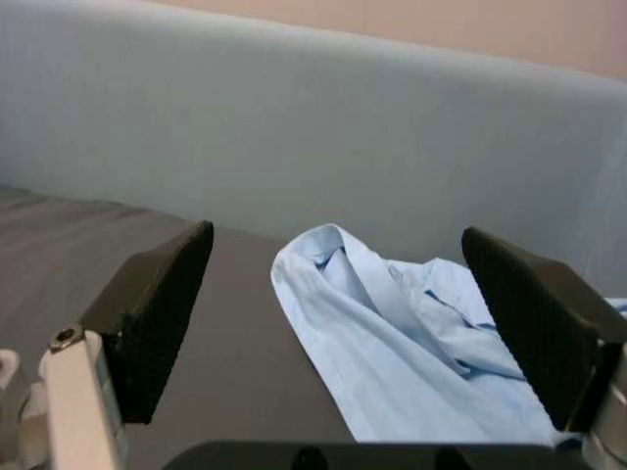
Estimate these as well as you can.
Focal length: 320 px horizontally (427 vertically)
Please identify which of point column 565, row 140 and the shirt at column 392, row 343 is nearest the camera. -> the shirt at column 392, row 343
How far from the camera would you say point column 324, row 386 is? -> roughly 39.6 cm
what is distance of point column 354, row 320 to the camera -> roughly 44.3 cm
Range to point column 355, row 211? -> roughly 77.7 cm
